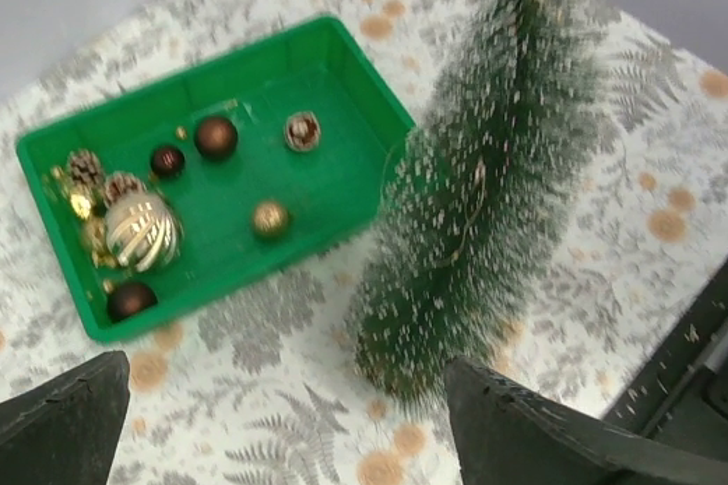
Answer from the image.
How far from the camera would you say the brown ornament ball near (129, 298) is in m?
0.500
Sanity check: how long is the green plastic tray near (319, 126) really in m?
0.371
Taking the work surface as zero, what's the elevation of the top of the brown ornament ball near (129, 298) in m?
0.046
